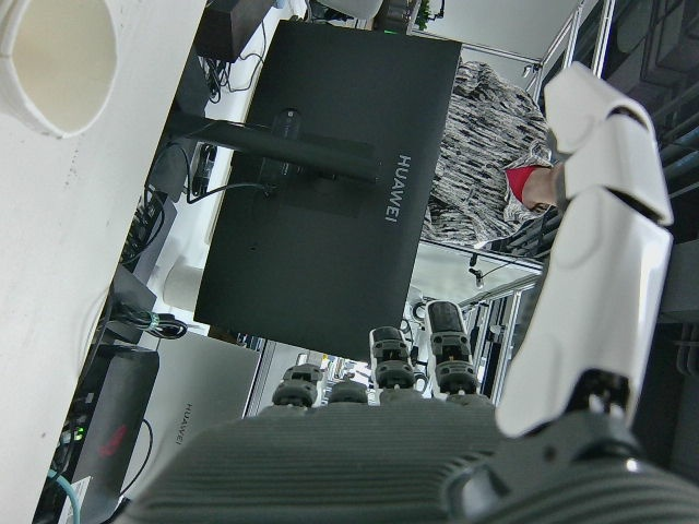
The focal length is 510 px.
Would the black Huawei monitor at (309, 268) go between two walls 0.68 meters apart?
yep
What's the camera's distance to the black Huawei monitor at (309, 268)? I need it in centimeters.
75.8
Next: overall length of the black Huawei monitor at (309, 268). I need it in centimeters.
52.6
